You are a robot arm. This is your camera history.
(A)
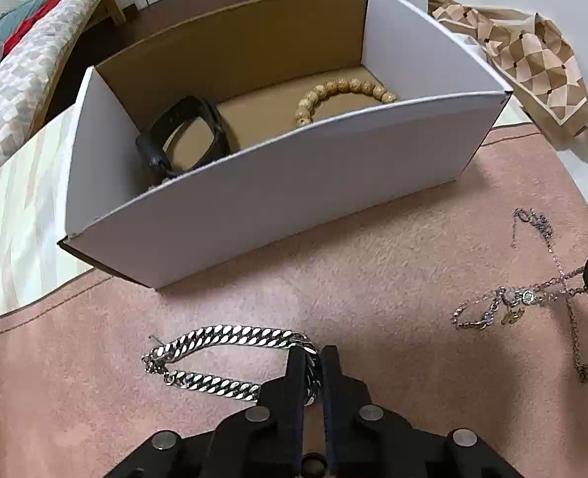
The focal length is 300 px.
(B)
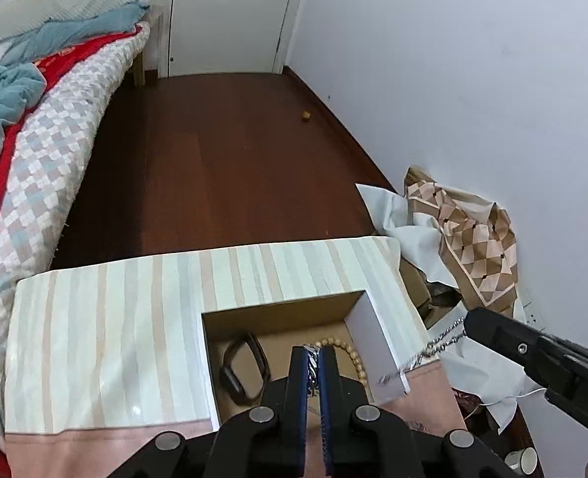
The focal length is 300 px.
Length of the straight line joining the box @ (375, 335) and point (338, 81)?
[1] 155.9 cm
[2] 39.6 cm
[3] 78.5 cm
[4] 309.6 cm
[1] 155.9 cm
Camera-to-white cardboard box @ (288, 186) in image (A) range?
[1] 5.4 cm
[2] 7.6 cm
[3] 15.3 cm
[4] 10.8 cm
[4] 10.8 cm
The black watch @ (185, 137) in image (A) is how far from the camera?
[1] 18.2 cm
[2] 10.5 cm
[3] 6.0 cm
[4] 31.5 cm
[1] 18.2 cm
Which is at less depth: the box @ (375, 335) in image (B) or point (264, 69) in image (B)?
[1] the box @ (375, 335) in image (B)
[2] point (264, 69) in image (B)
[1] the box @ (375, 335) in image (B)
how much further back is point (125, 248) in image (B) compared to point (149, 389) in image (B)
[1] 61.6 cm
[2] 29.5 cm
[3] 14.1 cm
[1] 61.6 cm
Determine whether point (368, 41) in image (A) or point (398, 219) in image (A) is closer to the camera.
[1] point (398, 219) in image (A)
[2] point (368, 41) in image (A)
[1] point (398, 219) in image (A)
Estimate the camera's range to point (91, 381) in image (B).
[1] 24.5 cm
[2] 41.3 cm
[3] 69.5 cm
[1] 24.5 cm
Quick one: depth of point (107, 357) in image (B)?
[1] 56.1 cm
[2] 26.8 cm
[2] 26.8 cm
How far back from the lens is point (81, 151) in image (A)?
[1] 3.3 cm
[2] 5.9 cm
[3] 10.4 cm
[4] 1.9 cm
[3] 10.4 cm
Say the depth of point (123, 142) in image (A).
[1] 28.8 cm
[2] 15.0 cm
[2] 15.0 cm
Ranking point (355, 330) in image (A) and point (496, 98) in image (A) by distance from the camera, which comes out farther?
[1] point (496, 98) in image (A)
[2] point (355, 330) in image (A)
[2] point (355, 330) in image (A)
